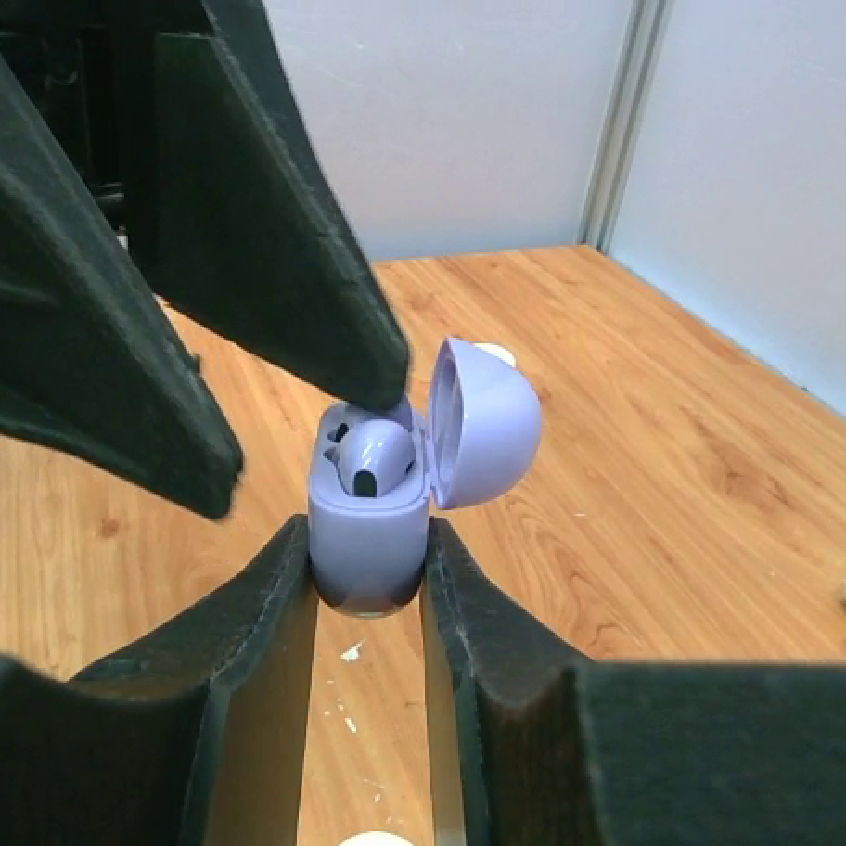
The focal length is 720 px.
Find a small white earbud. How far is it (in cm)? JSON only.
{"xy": [373, 455], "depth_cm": 11.8}
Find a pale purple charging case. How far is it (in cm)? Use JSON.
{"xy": [475, 440], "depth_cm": 11.2}
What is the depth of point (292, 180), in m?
0.121
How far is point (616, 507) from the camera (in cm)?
50.0
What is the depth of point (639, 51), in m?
0.784
